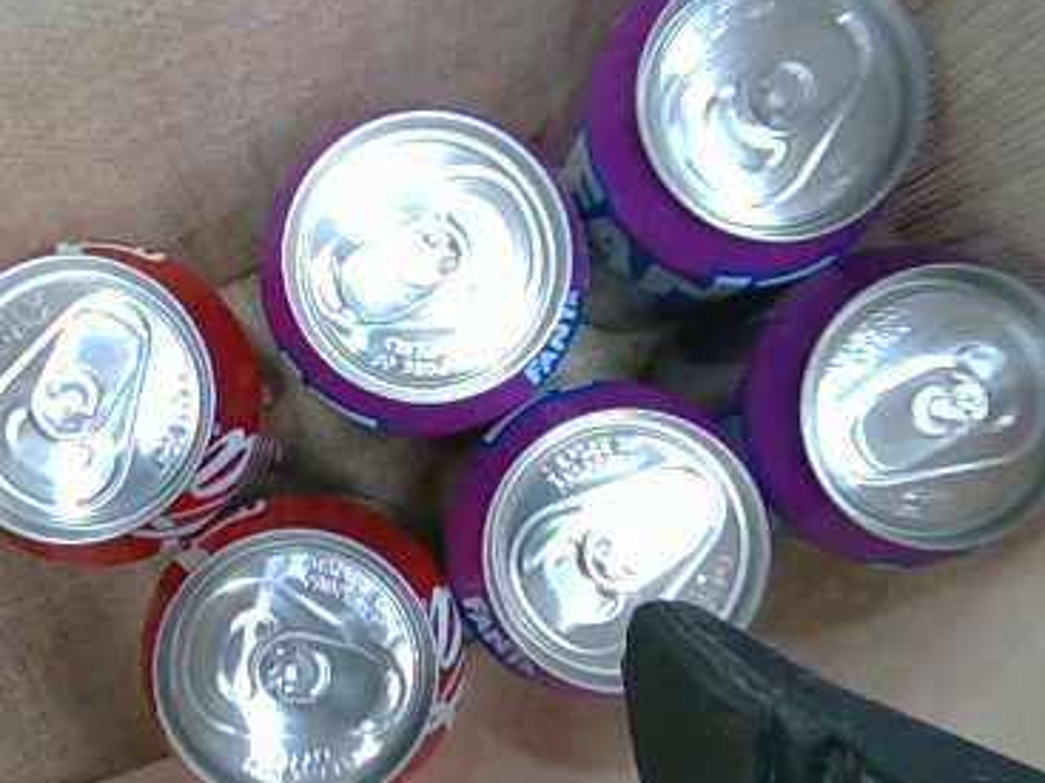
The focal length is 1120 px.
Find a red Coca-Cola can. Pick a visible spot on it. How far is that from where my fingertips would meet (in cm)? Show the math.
Where the fingertips would meet: pixel (305, 621), depth: about 14.9 cm
Red Coca-Cola can: pixel (303, 639), depth: about 21.1 cm
Forward = object depth - fingertip depth = 21.1 - 14.9 = 6.2 cm
Right of the fingertips: about -0.4 cm
Down from the fingertips: about 1.0 cm
Distance = sqrt(forward^2 + right^2 + down^2) = sqrt(6.2^2 + (-0.4)^2 + 1.0^2) = 6.3 cm
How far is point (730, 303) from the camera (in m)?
0.244
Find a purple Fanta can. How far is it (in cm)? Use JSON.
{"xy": [758, 86], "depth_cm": 20.6}
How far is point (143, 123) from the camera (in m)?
0.214
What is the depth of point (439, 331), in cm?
21.0
